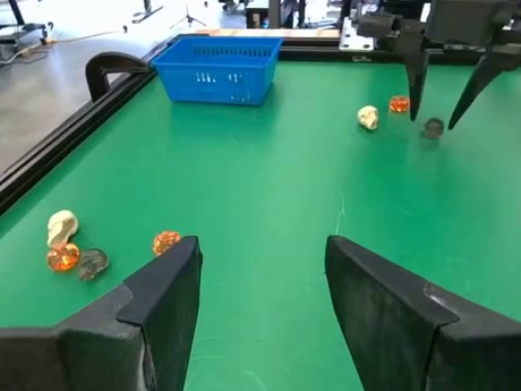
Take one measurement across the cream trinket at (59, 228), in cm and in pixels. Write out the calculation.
Physical span ≈ 2.2 cm
Edges: (48, 228), (77, 228)
Apparent span = 77 - 48 = 29 px
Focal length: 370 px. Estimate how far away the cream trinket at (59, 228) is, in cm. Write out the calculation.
Distance = focal length × physical span / apparent span = 370 × 2.2 / 29 = 28.1 cm
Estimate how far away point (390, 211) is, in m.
0.302
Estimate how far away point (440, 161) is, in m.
0.352
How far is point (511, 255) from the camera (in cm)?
25.6
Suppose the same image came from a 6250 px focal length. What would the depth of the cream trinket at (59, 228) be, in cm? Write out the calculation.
Distance = focal length × physical span / apparent span = 6250 × 2.2 / 29 = 474.1 cm
